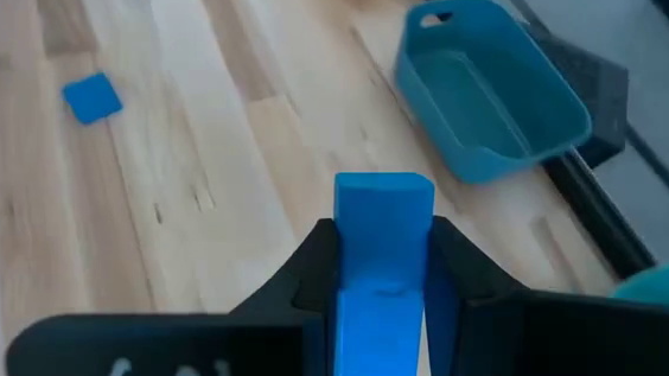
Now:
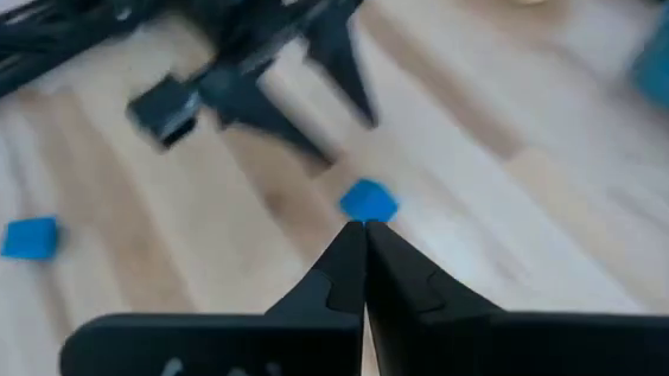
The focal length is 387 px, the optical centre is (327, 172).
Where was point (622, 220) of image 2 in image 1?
[327, 181]
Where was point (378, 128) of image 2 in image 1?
[147, 37]
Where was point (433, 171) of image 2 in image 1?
[177, 89]
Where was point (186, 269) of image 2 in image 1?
out of view
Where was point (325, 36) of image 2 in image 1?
out of view
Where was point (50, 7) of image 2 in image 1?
out of view
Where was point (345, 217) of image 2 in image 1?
[62, 101]
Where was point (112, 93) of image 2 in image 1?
out of view
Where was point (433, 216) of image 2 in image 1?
[153, 127]
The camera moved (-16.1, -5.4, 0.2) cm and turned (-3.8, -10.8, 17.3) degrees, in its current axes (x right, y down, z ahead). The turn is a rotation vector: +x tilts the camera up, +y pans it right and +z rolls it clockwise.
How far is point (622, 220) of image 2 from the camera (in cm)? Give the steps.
Same point in image 1: (327, 181)
Lens distortion: small
Without the rotation = (327, 181) rotated by (3.8, 10.8, -17.3) degrees = (399, 144)
Shift in x = 399 − 622 = -223 px
Pixels from centre = 399 − 327 = 72 px
Depth = (focal length × move right − pixels from centre × move ahead) / shift = (387 × (-16.1) − 72 × 0.2) / (-223) = (-6230.7 − 14.4) / (-223) = -6245.1 / (-223) = 28.0 cm
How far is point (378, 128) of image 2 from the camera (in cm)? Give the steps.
Same point in image 1: (147, 37)
Lens distortion: small
Without the rotation = (147, 37) rotated by (3.8, 10.8, -17.3) degrees = (193, 66)
Shift in x = 193 − 378 = -185 px
Pixels from centre = 193 − 327 = -134 px
Depth = (focal length × move right − pixels from centre × move ahead) / shift = (387 × (-16.1) − (-134) × 0.2) / (-185) = (-6230.7 − (-26.8)) / (-185) = -6203.9 / (-185) = 33.5 cm
